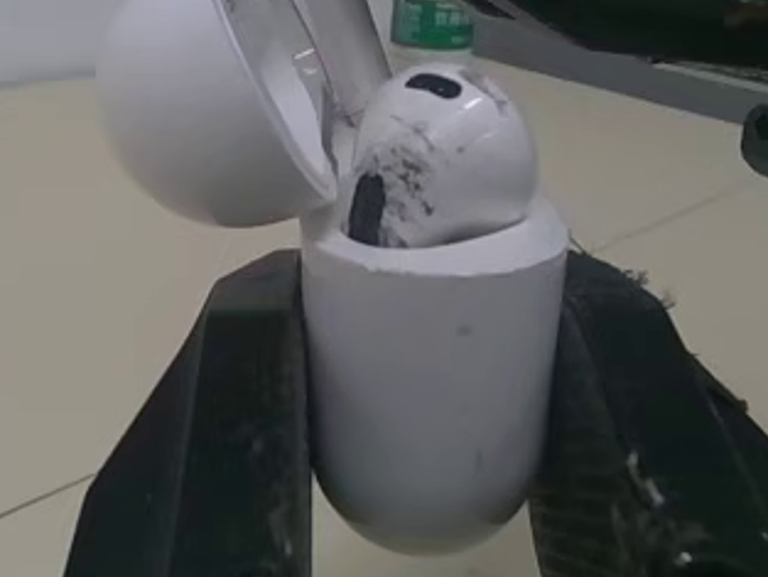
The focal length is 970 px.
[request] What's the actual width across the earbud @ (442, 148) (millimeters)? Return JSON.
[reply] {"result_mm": 13}
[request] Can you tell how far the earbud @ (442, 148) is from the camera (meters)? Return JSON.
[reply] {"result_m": 0.070}
